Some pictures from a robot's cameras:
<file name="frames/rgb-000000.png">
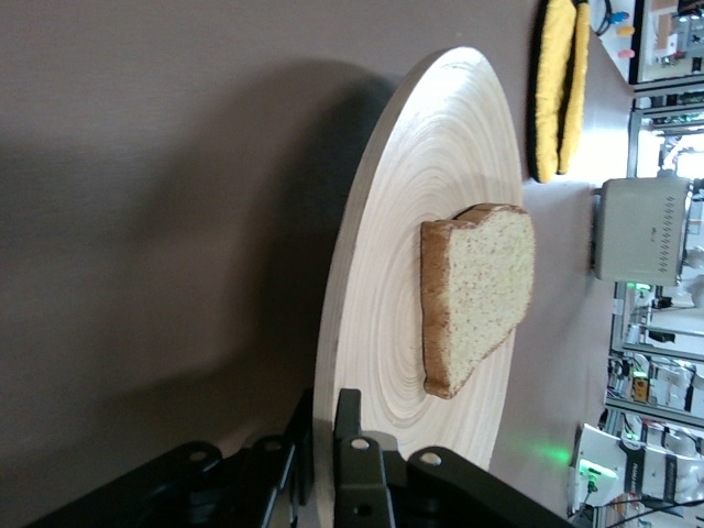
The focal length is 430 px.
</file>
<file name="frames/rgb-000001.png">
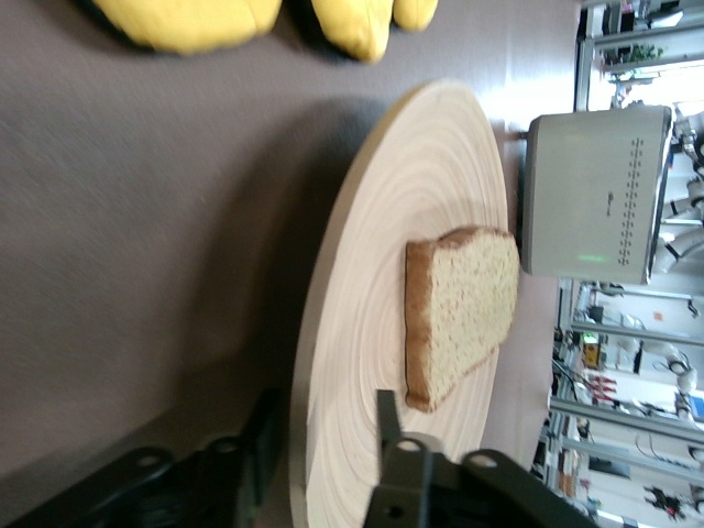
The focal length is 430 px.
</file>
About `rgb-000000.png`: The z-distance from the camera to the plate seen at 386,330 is 22.9 cm.
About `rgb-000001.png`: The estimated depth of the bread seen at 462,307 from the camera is 30.5 cm.
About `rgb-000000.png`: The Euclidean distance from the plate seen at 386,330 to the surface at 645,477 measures 114.7 cm.
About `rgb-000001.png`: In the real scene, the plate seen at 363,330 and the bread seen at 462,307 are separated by 10.5 cm, point to point.
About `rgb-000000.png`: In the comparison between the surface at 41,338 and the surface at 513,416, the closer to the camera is the surface at 41,338.
